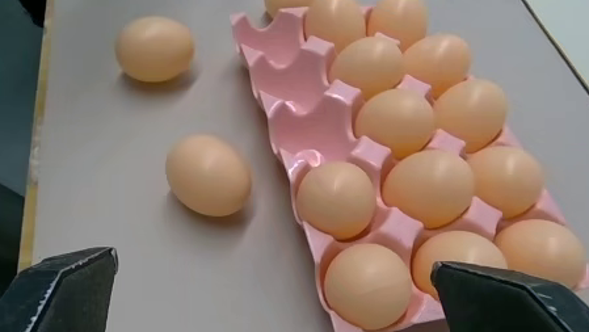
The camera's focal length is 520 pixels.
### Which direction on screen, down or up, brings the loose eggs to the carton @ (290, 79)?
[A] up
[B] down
[A]

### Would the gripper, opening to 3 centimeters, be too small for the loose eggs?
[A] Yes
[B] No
[A]

